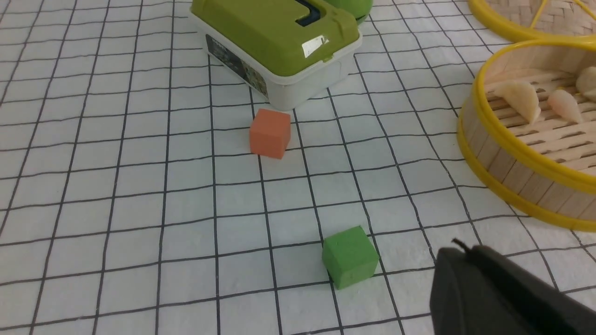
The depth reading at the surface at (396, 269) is 373 mm.
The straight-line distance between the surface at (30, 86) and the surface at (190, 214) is 289 mm.
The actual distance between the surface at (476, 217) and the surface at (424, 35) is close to 317 mm.
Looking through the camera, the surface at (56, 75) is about 527 mm away.
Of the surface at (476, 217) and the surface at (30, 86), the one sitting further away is the surface at (30, 86).
